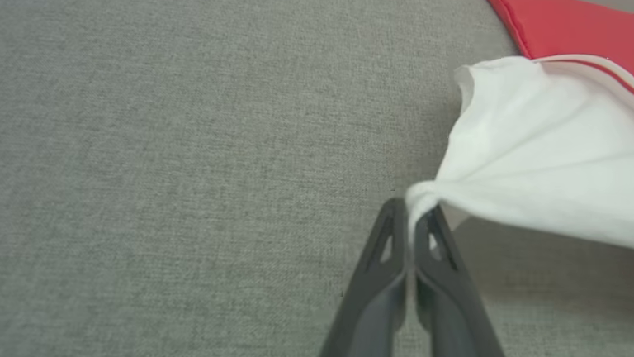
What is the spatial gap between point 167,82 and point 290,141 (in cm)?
6.3

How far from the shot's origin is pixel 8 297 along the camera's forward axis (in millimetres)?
137

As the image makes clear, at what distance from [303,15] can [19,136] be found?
14.4cm

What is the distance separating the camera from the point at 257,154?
6.81 inches

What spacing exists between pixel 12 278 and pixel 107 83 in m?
0.088

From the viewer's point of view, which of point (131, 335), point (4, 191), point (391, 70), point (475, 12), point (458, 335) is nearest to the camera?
point (458, 335)

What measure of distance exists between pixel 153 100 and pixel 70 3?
86mm

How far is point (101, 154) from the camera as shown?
16.9cm

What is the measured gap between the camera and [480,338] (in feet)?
0.204

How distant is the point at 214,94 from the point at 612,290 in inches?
7.49

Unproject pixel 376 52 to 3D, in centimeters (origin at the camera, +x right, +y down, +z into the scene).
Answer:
(3.3, -6.9, 21.9)

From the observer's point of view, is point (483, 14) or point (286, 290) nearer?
point (286, 290)

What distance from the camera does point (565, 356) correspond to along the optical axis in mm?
130

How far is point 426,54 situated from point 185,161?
14.0 cm

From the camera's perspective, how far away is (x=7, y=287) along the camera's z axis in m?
0.139

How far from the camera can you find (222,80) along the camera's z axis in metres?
0.197

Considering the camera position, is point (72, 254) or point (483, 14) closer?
point (72, 254)

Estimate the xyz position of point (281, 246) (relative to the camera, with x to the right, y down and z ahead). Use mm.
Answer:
(-12, 25, 150)

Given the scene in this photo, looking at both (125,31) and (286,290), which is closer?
(286,290)

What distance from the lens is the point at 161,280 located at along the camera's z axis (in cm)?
14.2

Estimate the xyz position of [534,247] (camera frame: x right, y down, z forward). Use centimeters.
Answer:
(8.9, 2.9, 15.3)

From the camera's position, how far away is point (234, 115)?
0.606 ft

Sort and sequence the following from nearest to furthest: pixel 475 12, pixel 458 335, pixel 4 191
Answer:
1. pixel 458 335
2. pixel 4 191
3. pixel 475 12
